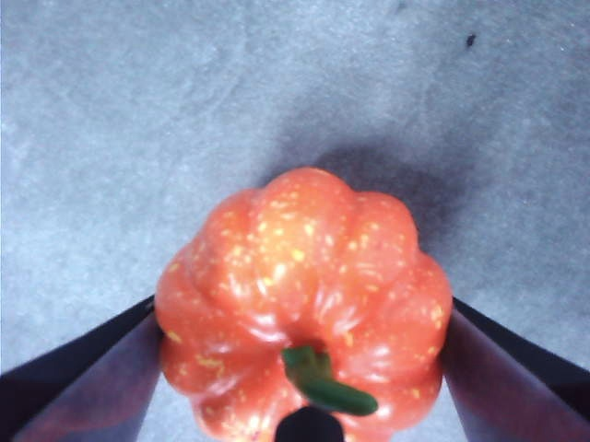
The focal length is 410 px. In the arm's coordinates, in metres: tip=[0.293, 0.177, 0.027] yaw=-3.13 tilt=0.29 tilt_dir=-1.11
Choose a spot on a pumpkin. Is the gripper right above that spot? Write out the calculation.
Pumpkin: at (304, 267)
Going straight down, the gripper lands at: (302, 299)
Offset right in the picture ≈ 0.005 m
Offset up in the picture ≈ 0.019 m
Picture right, in the arm's axes = (cos(yaw), sin(yaw)) = (cos(-3.13), sin(-3.13)) = (-1.000, -0.012)
Picture up, in the arm's axes = (-sin(yaw), cos(yaw)) = (0.012, -1.000)
Move = offset right * picture right + offset up * picture up = 0.005 * (-1.000, -0.012) + 0.019 * (0.012, -1.000) = (-0.005, -0.019) m
Goal = tip + move = (0.293, 0.177) + (-0.005, -0.019) = (0.288, 0.158) m
Length of the move = sqrt((-0.005)^2 + (-0.019)^2) = 0.01965 m
Lined up (within 0.02 m)? 0.01965 < 0.02, so yes
